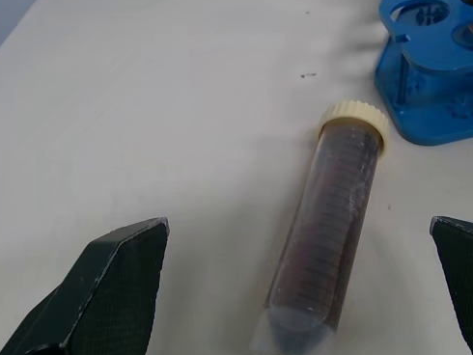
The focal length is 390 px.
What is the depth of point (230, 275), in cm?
15.9
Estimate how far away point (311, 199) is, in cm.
15.4
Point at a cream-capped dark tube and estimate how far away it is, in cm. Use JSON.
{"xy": [297, 325], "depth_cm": 12.2}
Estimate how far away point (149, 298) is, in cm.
8.7
